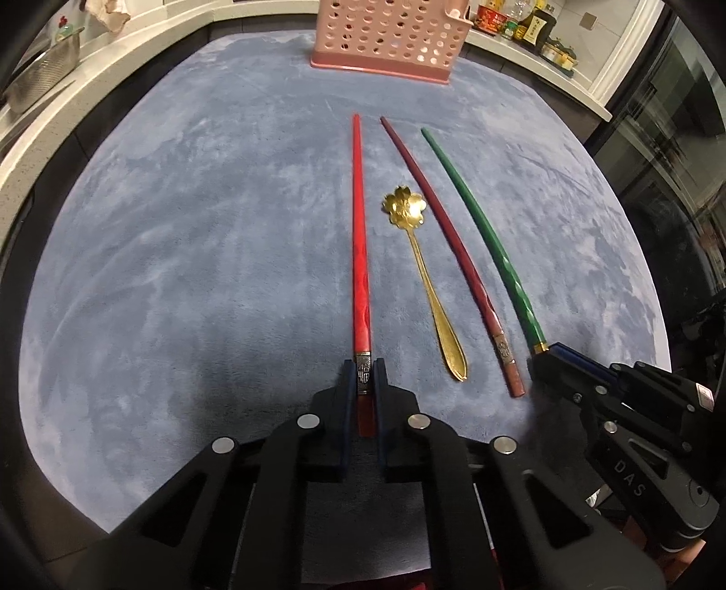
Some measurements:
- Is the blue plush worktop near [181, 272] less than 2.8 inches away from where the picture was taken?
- no
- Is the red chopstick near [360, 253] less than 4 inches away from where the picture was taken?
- no
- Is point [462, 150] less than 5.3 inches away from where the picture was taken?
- no
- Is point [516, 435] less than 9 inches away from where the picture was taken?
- yes
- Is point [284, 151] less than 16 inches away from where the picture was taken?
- yes
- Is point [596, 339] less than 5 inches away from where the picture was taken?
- no
